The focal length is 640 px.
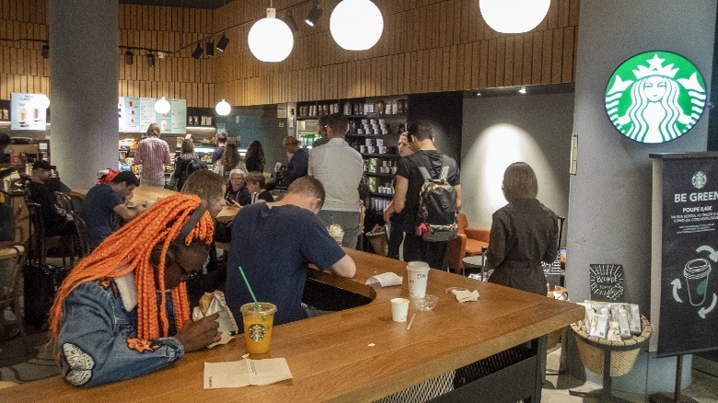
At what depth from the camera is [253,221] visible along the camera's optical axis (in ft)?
9.78

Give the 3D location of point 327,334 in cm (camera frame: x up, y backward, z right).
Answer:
(-48, -232, -11)

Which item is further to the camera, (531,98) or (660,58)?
(531,98)

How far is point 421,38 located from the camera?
8625mm

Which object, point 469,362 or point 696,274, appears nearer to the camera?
point 469,362

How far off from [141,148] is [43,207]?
125 inches

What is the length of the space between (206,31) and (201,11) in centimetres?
48

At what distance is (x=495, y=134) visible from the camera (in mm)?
8109

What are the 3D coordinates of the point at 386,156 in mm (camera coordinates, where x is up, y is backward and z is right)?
(661, -9539, 402)

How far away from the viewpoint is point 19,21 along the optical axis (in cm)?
1366

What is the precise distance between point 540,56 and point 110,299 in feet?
19.5

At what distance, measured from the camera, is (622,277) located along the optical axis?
4.45 metres

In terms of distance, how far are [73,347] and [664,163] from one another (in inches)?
142

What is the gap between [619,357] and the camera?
4098 mm

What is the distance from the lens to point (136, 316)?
1947 millimetres

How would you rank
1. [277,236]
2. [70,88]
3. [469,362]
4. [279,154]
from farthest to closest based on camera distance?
[279,154] > [70,88] > [277,236] > [469,362]

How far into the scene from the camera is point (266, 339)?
6.82ft

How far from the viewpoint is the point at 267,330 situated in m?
2.07

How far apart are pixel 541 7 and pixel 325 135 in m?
2.81

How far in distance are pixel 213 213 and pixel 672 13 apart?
329 centimetres

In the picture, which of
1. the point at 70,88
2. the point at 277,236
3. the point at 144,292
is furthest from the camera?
the point at 70,88

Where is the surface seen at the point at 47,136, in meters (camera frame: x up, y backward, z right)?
(1.42, -14.12, -6.83)

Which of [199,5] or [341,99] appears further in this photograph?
[199,5]
